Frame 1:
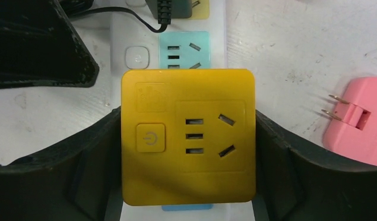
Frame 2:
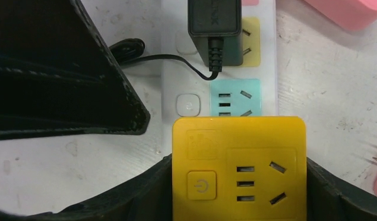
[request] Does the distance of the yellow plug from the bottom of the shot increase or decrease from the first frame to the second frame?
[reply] Decrease
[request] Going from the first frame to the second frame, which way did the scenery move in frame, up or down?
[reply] Down
